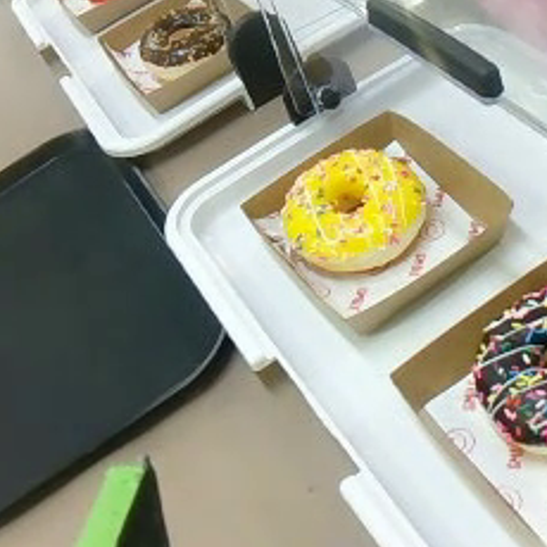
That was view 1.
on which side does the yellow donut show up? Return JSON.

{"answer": "right"}

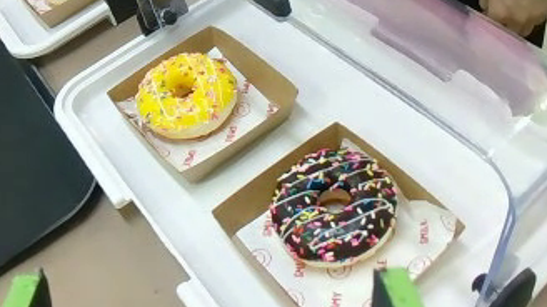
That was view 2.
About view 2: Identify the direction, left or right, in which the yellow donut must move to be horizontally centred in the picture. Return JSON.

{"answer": "right"}

